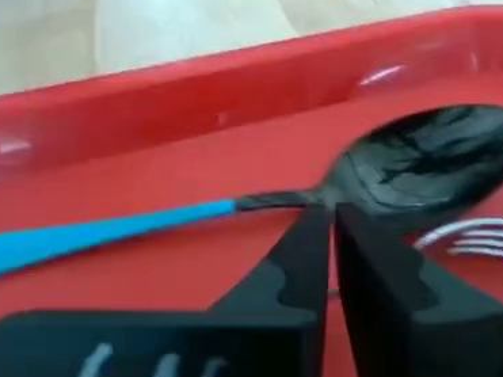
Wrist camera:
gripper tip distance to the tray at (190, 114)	7.4 cm
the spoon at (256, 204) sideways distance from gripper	left by 2.0 cm
